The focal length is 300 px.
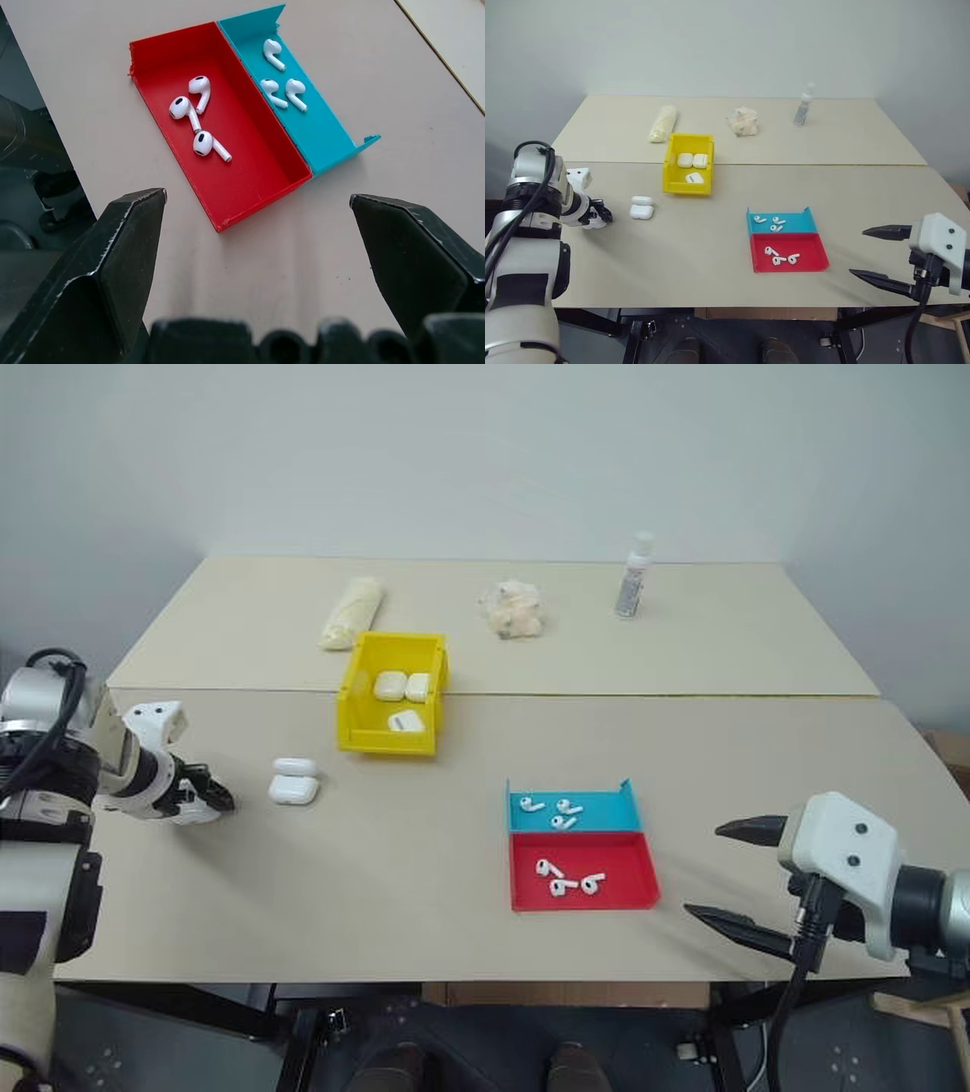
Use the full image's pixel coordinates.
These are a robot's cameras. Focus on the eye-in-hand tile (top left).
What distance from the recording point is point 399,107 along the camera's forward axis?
0.292 meters

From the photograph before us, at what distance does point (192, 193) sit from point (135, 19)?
0.164 metres

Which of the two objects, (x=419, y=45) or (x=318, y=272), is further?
(x=419, y=45)

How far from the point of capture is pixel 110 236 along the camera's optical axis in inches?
2.50

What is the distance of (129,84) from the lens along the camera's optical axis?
236 millimetres

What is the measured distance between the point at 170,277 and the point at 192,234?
0.102 ft

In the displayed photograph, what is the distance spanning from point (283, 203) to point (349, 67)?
0.163m

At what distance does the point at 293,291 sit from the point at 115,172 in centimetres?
14.8

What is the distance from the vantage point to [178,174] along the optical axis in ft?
0.720

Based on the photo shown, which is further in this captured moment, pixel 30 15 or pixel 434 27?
pixel 434 27

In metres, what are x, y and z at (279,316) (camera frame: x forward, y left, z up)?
(0.200, -0.027, -0.090)

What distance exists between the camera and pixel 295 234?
0.729 ft

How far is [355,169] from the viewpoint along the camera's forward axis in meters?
0.254

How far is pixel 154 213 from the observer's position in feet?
0.296

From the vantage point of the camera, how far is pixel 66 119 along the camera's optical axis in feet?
0.706

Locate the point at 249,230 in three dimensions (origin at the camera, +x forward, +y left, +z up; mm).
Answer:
(216, -7, -35)
